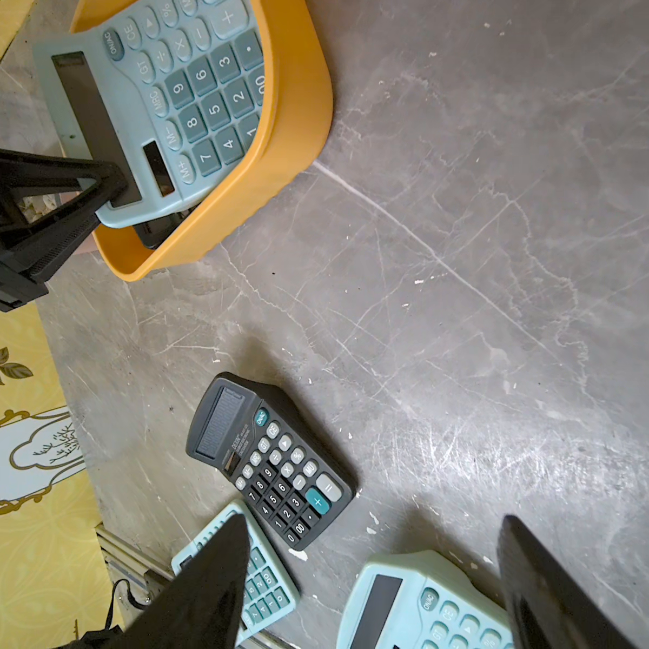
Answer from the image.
To crop the black calculator at (250, 436) out of the photo while keeping the pale blue calculator at (416, 604), which edge should you trim from: top or bottom?
[1] top
[2] bottom
1
If the image is given a quarter turn counterclockwise, would the pale blue calculator at (416, 604) end up above or below the black calculator at (250, 436)?
[1] above
[2] below
1
If the black calculator at (250, 436) and the pale blue calculator at (416, 604) traded places, would the black calculator at (250, 436) then be on the left or right of the pale blue calculator at (416, 604) in the photo?
[1] left
[2] right
2
If a scanner read this picture from top to bottom, which of the pale blue calculator at (416, 604) or the black calculator at (250, 436) would get scanned first?
[1] the pale blue calculator
[2] the black calculator
2
